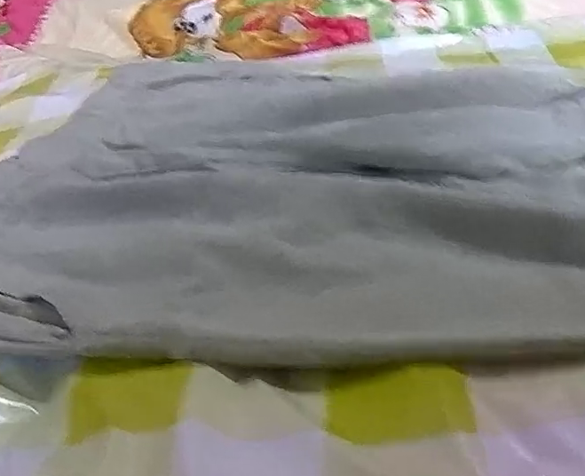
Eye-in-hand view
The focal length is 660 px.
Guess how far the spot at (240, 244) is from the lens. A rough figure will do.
around 32 cm
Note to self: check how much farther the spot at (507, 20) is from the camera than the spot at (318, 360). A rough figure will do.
around 45 cm
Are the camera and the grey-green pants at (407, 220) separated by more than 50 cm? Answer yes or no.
no
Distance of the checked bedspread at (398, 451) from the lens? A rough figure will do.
around 21 cm
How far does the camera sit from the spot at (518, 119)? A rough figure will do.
around 42 cm
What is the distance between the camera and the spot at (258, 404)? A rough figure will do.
around 24 cm
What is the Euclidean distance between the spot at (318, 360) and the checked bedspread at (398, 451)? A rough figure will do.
around 6 cm
